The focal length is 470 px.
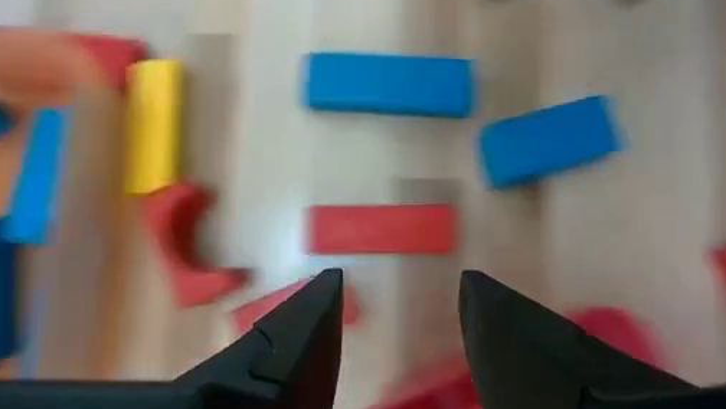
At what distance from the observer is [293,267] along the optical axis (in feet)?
0.83

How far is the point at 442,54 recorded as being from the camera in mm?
262

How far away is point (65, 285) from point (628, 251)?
0.928 feet

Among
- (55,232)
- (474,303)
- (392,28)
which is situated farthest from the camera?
(392,28)

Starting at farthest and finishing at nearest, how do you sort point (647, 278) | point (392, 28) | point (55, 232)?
point (392, 28), point (647, 278), point (55, 232)

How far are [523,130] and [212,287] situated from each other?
0.17 meters

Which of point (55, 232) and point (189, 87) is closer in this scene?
point (55, 232)

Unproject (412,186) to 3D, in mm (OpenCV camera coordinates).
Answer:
(27, -10, 254)

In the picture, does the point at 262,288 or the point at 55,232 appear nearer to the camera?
the point at 55,232

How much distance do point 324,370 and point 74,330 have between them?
207mm

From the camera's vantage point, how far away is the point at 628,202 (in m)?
0.25

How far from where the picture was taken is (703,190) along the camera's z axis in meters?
0.24

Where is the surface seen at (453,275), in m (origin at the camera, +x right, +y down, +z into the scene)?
(0.048, 0.038, 0.247)

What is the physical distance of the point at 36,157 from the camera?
22.4 cm

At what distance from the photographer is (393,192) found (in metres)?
0.25

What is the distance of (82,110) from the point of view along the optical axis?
0.23 m

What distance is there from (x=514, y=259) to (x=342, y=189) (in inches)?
3.91

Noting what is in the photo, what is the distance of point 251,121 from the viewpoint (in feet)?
0.87

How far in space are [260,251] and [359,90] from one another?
102 mm

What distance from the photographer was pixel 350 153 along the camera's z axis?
0.26 metres

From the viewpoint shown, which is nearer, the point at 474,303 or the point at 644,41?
the point at 474,303

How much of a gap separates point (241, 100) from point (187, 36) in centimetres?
5.2

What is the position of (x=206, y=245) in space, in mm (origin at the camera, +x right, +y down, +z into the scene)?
(-87, 23, 257)
